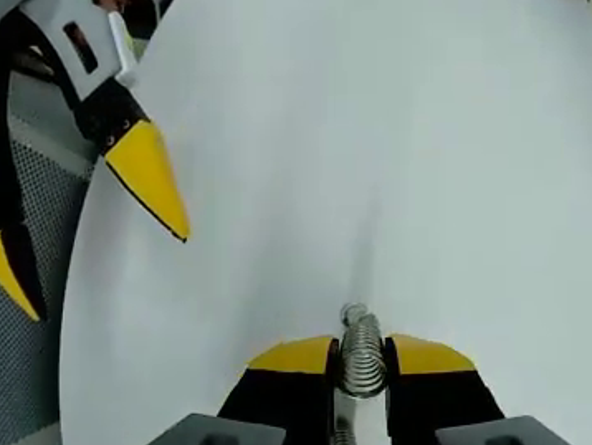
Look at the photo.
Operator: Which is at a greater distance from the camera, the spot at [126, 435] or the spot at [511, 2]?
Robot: The spot at [511, 2]
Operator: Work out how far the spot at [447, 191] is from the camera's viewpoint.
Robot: Roughly 8.8 in
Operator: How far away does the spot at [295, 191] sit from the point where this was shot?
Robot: Roughly 9.1 in
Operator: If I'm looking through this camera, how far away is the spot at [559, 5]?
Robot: Roughly 10.3 in
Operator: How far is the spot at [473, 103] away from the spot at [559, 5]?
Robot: Roughly 8.8 in
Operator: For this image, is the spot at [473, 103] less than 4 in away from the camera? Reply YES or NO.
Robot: NO
